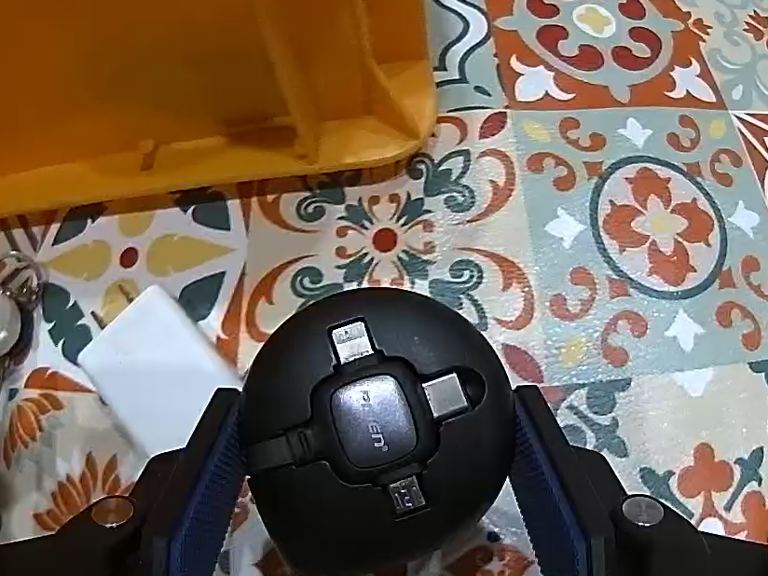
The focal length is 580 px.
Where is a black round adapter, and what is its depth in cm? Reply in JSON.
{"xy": [375, 427], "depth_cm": 9.8}
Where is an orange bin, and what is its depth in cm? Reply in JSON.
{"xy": [48, 52], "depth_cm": 14.1}
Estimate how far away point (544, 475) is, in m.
0.086
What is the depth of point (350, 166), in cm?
18.1
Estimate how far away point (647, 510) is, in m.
0.072
